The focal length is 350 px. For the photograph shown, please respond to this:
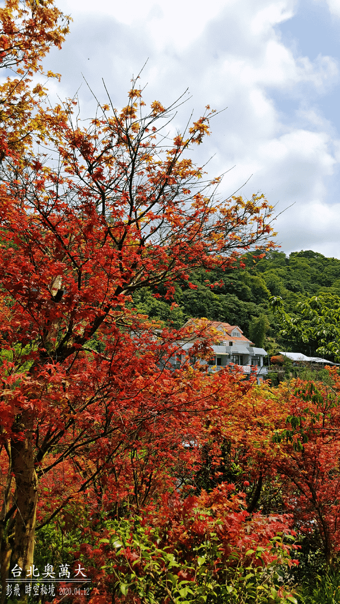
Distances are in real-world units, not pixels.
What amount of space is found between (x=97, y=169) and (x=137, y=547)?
12.6ft

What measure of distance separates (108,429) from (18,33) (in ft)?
17.4

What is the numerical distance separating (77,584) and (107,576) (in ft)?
2.54

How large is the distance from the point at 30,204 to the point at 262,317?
44.1m

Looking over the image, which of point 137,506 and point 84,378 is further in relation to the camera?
point 137,506

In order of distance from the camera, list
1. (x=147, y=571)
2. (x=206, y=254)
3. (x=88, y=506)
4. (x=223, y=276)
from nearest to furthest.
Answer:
(x=147, y=571)
(x=88, y=506)
(x=206, y=254)
(x=223, y=276)

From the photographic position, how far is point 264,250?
6.00 metres

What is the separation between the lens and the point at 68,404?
3631mm

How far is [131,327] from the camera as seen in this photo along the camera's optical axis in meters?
5.02

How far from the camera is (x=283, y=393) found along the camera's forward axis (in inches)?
340

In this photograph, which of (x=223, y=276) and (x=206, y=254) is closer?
(x=206, y=254)

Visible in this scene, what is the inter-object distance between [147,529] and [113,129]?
476 centimetres

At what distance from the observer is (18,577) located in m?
3.63

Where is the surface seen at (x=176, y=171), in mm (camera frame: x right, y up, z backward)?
(101, 1946, -5172)

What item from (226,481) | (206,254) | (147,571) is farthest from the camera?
(226,481)

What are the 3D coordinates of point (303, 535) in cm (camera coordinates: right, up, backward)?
(243, -426, -631)

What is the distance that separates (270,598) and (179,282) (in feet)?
19.1

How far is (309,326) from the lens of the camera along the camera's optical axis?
21.4 ft

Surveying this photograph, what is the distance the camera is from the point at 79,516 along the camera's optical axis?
173 inches

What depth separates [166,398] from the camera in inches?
160

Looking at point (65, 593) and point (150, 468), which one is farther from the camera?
point (150, 468)

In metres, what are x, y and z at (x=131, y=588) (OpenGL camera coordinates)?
(-0.31, -2.32, -2.79)

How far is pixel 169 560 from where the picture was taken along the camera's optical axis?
288 cm
